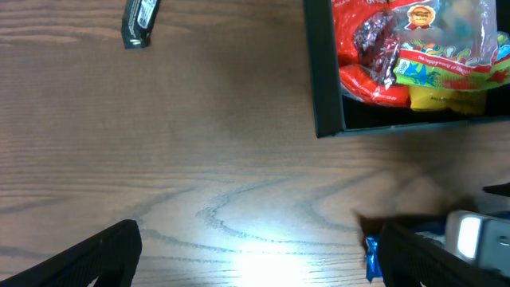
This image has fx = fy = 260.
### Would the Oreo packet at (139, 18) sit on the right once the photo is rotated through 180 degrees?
yes

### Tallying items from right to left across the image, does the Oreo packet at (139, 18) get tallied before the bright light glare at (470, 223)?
no

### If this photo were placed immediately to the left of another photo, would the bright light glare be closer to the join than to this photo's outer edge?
yes

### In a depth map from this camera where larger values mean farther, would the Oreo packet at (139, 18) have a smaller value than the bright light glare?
no

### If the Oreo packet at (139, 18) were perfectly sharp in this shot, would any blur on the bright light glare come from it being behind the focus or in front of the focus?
in front of the focus

